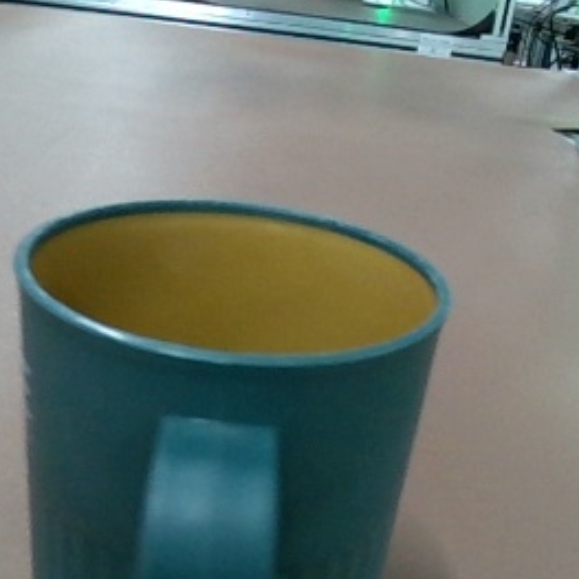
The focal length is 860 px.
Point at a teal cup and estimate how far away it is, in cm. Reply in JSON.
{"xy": [230, 357], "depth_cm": 12.1}
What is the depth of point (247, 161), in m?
0.64
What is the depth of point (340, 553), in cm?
14.4
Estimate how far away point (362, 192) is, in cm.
59.3
